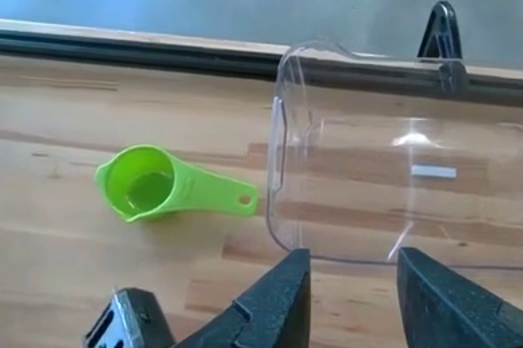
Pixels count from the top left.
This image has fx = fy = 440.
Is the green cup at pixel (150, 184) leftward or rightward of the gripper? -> Should be left.
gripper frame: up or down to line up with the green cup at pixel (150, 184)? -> For pointing at the green cup at pixel (150, 184), the required vertical shift in the gripper frame is down.
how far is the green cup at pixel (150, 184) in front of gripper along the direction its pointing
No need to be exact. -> The green cup at pixel (150, 184) is 11 in ahead.
